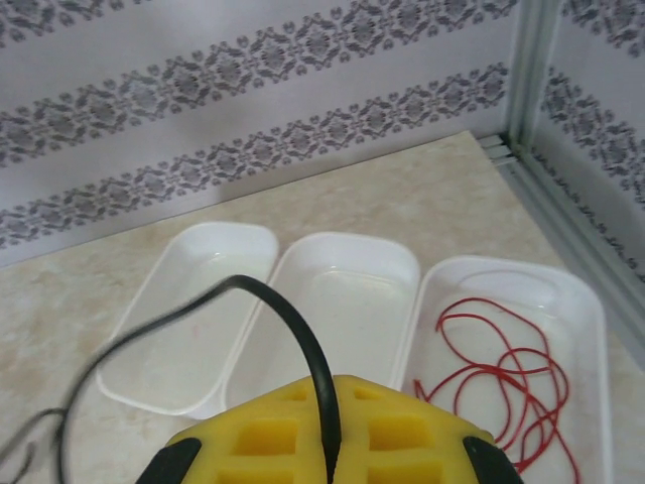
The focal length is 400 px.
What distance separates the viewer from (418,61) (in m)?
0.540

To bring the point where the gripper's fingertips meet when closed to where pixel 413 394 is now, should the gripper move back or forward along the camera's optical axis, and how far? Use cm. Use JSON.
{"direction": "forward", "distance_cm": 30.3}

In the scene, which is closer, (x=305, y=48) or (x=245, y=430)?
(x=245, y=430)

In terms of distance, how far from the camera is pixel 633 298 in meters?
0.448

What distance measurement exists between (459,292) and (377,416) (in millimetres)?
411

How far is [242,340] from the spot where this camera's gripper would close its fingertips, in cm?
33.9

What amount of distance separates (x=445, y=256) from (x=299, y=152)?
0.275 meters

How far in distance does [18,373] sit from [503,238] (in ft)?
2.201

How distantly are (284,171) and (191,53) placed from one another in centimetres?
21.9

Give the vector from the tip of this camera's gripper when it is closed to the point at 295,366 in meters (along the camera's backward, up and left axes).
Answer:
(-0.357, -0.101, 0.031)

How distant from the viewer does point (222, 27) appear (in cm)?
47.2

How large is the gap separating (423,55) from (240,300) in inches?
16.28

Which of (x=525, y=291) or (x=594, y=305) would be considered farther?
(x=525, y=291)

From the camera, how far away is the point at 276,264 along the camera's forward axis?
476 mm

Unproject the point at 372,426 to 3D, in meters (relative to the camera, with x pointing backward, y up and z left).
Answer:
(-0.070, -0.032, -0.009)

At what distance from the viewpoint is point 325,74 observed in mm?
534

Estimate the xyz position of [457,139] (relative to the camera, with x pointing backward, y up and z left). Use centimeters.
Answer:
(-63.2, 17.0, -21.5)

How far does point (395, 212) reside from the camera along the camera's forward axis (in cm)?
56.6

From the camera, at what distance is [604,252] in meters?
0.493

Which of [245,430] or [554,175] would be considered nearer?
[245,430]

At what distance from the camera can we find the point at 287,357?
459 millimetres

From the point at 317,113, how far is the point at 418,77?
15.1 cm

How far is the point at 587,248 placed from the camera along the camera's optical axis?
0.501m

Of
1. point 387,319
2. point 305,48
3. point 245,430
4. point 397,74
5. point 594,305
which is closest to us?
point 245,430

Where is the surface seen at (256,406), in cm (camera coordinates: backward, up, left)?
(-7.4, -3.0, 1.2)

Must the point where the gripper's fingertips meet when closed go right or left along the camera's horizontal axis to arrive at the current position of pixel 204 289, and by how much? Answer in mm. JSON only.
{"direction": "left", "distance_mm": 165}

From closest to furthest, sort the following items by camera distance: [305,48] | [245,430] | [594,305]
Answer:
[245,430]
[594,305]
[305,48]
